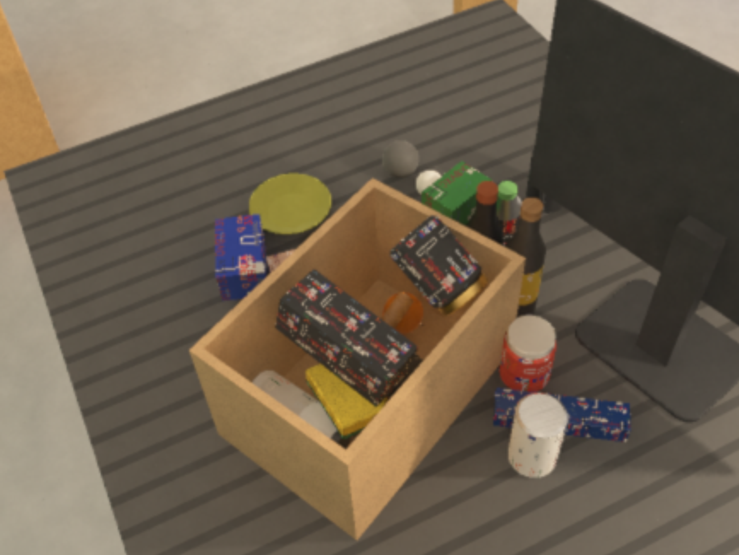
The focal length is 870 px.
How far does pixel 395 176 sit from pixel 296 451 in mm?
642

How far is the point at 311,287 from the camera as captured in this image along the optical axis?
1148 millimetres

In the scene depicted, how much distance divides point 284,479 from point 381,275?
384 mm

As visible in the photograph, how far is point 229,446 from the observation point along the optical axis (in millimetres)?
1255

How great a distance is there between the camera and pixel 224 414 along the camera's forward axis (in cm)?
118.0

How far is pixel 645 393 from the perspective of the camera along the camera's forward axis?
4.203ft

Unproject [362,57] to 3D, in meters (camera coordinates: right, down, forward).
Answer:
(-0.015, -0.463, 1.812)

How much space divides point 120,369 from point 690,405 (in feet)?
2.798

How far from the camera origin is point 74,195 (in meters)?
1.589

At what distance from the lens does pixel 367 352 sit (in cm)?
110.5

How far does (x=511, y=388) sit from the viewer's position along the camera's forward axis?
4.242 feet

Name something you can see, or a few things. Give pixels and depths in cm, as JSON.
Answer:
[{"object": "bottle", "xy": [531, 250], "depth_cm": 125.7}, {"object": "jar", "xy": [528, 354], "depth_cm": 121.5}, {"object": "ball", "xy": [400, 159], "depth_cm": 153.5}]

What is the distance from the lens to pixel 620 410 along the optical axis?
1.231m

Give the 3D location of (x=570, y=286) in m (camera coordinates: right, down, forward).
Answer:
(0.325, 0.013, 1.416)

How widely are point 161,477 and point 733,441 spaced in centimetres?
80.5
